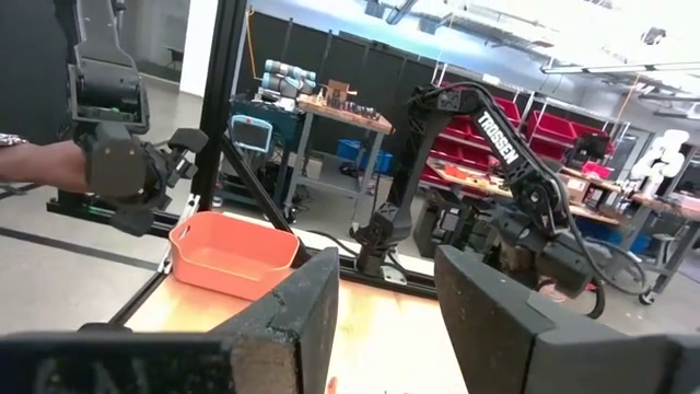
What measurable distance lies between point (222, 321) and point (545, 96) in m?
5.019

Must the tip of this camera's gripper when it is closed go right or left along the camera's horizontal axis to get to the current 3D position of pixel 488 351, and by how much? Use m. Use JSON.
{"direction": "right", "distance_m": 0.018}

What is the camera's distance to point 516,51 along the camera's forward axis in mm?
4713

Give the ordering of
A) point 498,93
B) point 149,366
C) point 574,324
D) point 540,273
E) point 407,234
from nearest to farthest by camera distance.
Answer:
1. point 149,366
2. point 574,324
3. point 540,273
4. point 407,234
5. point 498,93

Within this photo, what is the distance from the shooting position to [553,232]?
47.5cm

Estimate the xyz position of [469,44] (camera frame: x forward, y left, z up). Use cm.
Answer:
(466.2, -156.6, 203.7)

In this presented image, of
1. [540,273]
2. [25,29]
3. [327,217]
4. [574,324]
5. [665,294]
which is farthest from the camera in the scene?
[665,294]

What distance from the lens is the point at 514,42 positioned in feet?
15.287

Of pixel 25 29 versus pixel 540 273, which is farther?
pixel 25 29

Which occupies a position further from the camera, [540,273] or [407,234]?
[407,234]

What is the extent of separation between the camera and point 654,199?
9.584 feet

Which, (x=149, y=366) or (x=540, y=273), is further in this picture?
(x=540, y=273)

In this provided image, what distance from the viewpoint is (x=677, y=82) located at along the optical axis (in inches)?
171.87

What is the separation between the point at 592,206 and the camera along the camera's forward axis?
3.393m

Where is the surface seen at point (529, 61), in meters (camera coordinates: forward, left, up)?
(4.747, -2.409, 1.842)

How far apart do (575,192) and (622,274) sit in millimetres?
1028

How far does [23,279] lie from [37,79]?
1.488m

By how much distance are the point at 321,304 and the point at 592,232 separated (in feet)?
13.063

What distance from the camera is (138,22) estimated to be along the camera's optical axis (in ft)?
15.089

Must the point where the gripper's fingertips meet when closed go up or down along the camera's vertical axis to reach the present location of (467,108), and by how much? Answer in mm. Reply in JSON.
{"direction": "up", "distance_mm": 163}

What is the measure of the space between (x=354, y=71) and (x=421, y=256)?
2540 millimetres

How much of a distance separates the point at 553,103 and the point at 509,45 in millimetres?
970

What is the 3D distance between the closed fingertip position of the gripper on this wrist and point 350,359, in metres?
0.475

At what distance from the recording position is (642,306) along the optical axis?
3161 mm

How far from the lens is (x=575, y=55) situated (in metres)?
4.572

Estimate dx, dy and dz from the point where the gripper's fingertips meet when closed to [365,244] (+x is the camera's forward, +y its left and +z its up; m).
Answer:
(0.623, -0.019, -0.076)

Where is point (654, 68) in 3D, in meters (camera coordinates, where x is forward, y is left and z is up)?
(4.349, -3.755, 1.610)
